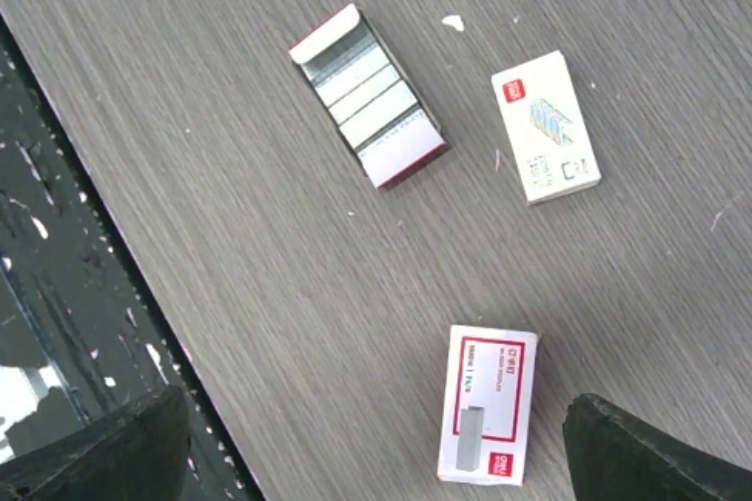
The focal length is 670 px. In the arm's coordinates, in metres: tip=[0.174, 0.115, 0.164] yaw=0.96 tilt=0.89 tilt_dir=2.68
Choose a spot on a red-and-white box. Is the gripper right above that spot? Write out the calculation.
Red-and-white box: pixel (493, 353)
Where the gripper would land: (441, 369)
Error right in the picture ≈ 0.024 m
Error up in the picture ≈ 0.008 m
Picture right, in the arm's axes = (cos(yaw), sin(yaw)) = (cos(0.96), sin(0.96)) = (0.574, 0.819)
Picture up, in the arm's axes = (-sin(yaw), cos(yaw)) = (-0.819, 0.574)
Move = error right · picture right + error up · picture up = 0.024 · (0.574, 0.819) + 0.008 · (-0.819, 0.574) = (0.007, 0.024) m
Goal = tip + move = (0.174, 0.115) + (0.007, 0.024) = (0.181, 0.139) m
Length of the move = √(0.007² + 0.024²) = 0.025 m
Lined up (within 0.02 m)? 0.025 ≥ 0.02, so no
